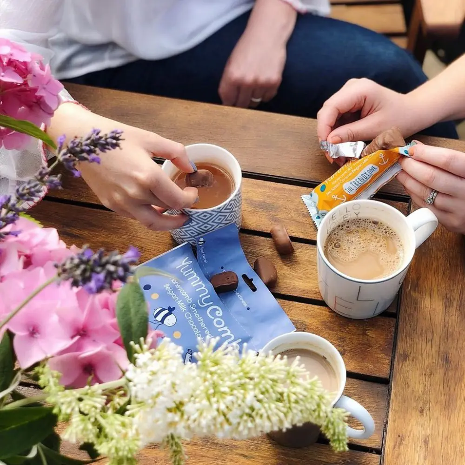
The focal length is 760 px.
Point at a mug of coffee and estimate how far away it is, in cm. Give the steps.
Position in the image: (367, 255)
Edge pixels: (328, 306), (421, 208)
Size in the image = √((421 − 328)² + (306 − 208)²) = 135 px
Actual size ≈ 14.0 cm
Depth = focal length × actual size / size in the image = 760 × 14.0 / 135 = 78.8 cm
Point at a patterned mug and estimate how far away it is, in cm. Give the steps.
Position in the image: (215, 212)
Edge pixels: (195, 244), (217, 145)
Size in the image = √((217 − 195)² + (244 − 145)²) = 101 px
Actual size ≈ 11.0 cm
Depth = focal length × actual size / size in the image = 760 × 11.0 / 101 = 82.8 cm
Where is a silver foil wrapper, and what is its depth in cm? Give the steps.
Position in the image: (343, 149)
Edge pixels: (320, 147), (362, 149)
Size in the image = √((362 − 320)² + (149 − 147)²) = 42 px
Actual size ≈ 4.9 cm
Depth = focal length × actual size / size in the image = 760 × 4.9 / 42 = 88.7 cm
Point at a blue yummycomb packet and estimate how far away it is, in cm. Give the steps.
Position in the image: (243, 297)
Edge pixels: (208, 233), (274, 337)
Size in the image = √((274 − 208)² + (337 − 233)²) = 123 px
Actual size ≈ 13.3 cm
Depth = focal length × actual size / size in the image = 760 × 13.3 / 123 = 82.2 cm
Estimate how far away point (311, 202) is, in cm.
87.2
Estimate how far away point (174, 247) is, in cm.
85.8
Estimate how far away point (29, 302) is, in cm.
55.7
